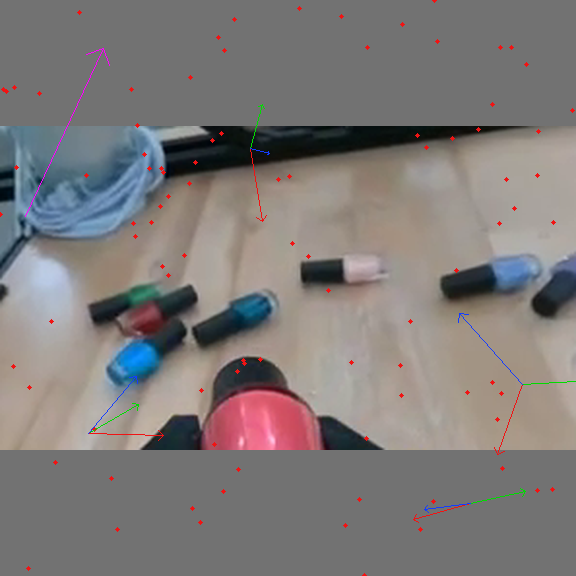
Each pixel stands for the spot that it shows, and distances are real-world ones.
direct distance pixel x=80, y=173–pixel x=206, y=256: 17 cm
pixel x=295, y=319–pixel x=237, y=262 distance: 10 cm
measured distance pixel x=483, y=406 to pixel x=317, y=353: 10 cm
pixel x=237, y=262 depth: 51 cm
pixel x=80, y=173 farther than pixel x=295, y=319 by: 16 cm
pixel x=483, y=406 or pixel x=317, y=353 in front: pixel x=483, y=406
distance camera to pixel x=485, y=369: 37 cm
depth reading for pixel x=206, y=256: 53 cm
